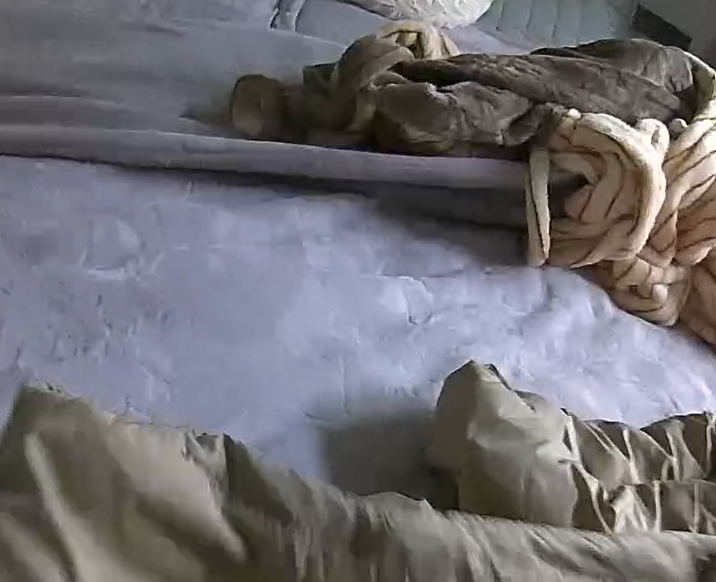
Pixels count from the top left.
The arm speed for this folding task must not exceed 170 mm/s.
hey which is further back, pixel column 495, row 148 or the point at pixel column 233, row 534
Answer: Pixel column 495, row 148
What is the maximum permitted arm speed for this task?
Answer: 170 mm/s
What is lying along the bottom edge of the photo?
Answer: Wrinkled khaki fabric
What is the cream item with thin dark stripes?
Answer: A bunched-up, soft cloth item
In this picture, how far from the camera is pixel column 647, row 185? No need to be exact.
Answer: 42cm
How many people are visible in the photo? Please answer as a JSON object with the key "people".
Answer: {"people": 0}
